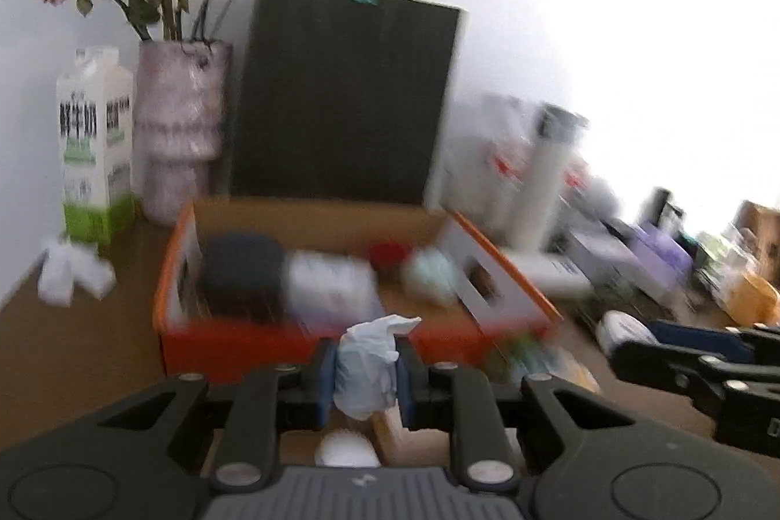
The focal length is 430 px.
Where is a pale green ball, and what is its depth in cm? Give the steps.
Pixel: (431, 277)
Edges: (403, 264), (455, 281)
Size in the image = sqrt((455 - 403)^2 + (281 - 264)^2) = 55 px
True size: about 5.9 cm
Distance = focal length * true size / size in the image = 430 * 5.9 / 55 = 46.1 cm
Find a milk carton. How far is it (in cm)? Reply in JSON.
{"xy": [93, 156], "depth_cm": 41.1}
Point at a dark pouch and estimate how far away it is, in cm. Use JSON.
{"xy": [240, 277], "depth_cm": 37.2}
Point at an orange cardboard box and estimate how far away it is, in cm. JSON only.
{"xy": [254, 347], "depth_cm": 28.5}
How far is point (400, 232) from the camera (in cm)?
53.7
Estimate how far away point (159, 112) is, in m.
0.458
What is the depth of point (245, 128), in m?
0.495
